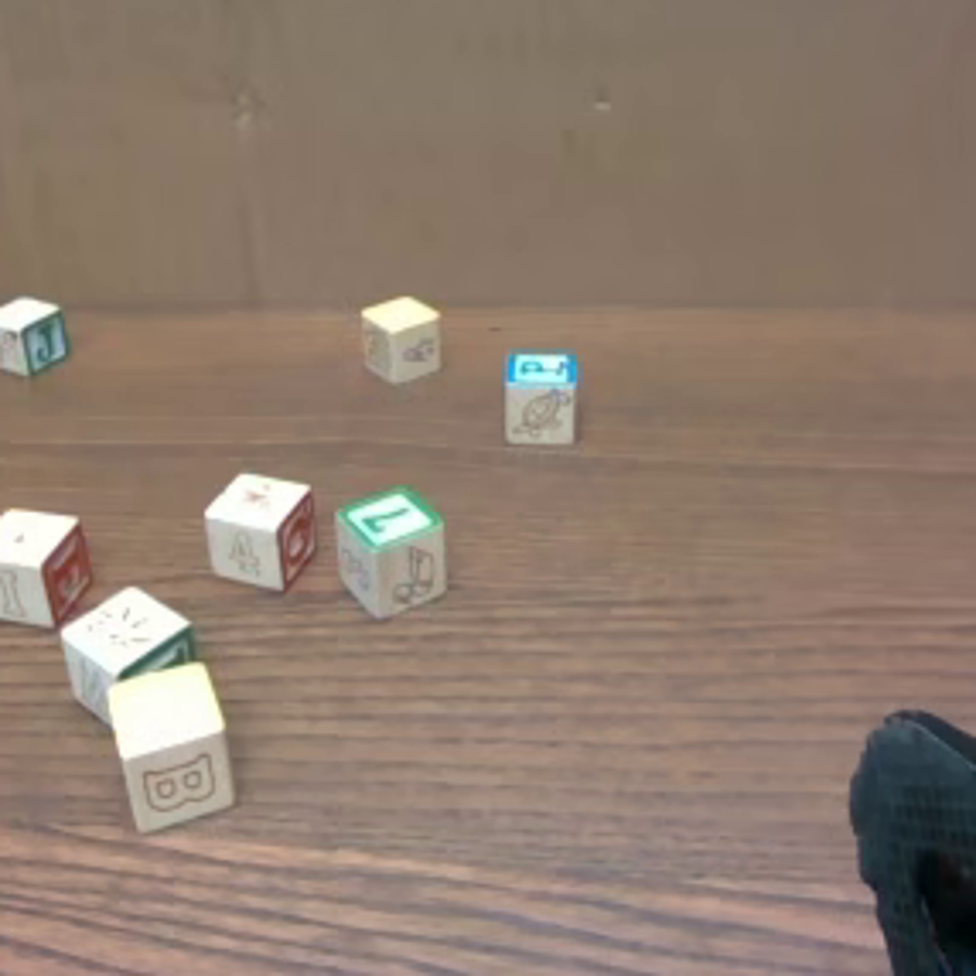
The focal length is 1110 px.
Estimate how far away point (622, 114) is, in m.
0.568
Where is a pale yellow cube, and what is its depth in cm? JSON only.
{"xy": [168, 718], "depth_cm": 31.3}
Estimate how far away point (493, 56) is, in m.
0.567
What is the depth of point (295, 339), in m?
0.609
